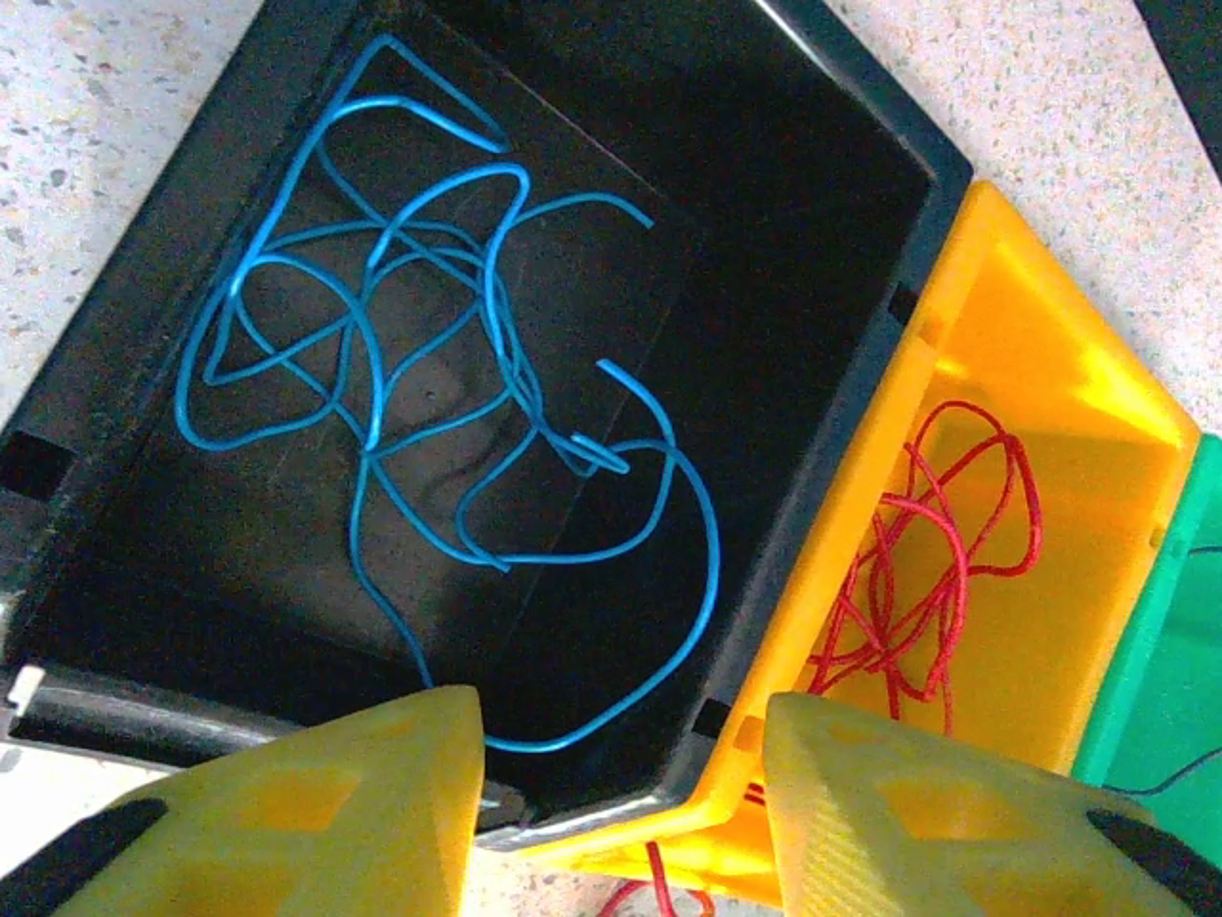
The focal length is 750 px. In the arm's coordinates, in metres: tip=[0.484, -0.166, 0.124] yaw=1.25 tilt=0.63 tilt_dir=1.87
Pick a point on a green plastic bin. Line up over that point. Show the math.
Green plastic bin: pixel (1156, 717)
Where the gripper would land: (407, 549)
Offset right in the image ≈ 0.276 m
Offset up in the image ≈ -0.092 m
Image right, in the arm's axes = (cos(yaw), sin(yaw)) = (cos(1.25), sin(1.25)) = (0.315, 0.949)
Image up, in the arm's axes = (-sin(yaw), cos(yaw)) = (-0.949, 0.315)
Move = offset right · image right + offset up · image up = 0.276 · (0.315, 0.949) + (-0.092) · (-0.949, 0.315) = (0.174, 0.233) m
New position = tip + move = (0.484, -0.166) + (0.174, 0.233) = (0.658, 0.067) m
Distance to move = √(0.174² + 0.233²) = 0.291 m
Lined up before moving (within 0.02 m)? 0.291 ≥ 0.02, so no
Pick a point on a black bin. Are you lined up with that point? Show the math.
Black bin: pixel (193, 612)
Where the gripper would land: (407, 549)
Offset right in the image ≈ -0.048 m
Offset up in the image ≈ -0.008 m
Image right, in the arm's axes = (cos(yaw), sin(yaw)) = (cos(1.25), sin(1.25)) = (0.315, 0.949)
Image up, in the arm's axes = (-sin(yaw), cos(yaw)) = (-0.949, 0.315)
Move = offset right · image right + offset up · image up = -0.048 · (0.315, 0.949) + (-0.008) · (-0.949, 0.315) = (-0.008, -0.048) m
New position = tip + move = (0.484, -0.166) + (-0.008, -0.048) = (0.476, -0.214) m
Distance to move = √((-0.008)² + (-0.048)²) = 0.049 m
Lined up (within 0.02 m)? 0.049 ≥ 0.02, so no
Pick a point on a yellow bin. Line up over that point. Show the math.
Yellow bin: pixel (1003, 335)
Where the gripper would land: (407, 549)
Offset right in the image ≈ 0.136 m
Offset up in the image ≈ 0.053 m
Image right, in the arm's axes = (cos(yaw), sin(yaw)) = (cos(1.25), sin(1.25)) = (0.315, 0.949)
Image up, in the arm's axes = (-sin(yaw), cos(yaw)) = (-0.949, 0.315)
Move = offset right · image right + offset up · image up = 0.136 · (0.315, 0.949) + 0.053 · (-0.949, 0.315) = (-0.007, 0.146) m
New position = tip + move = (0.484, -0.166) + (-0.007, 0.146) = (0.477, -0.020) m
Distance to move = √((-0.007)² + 0.146²) = 0.146 m
Lined up before moving (within 0.02 m)? 0.146 ≥ 0.02, so no
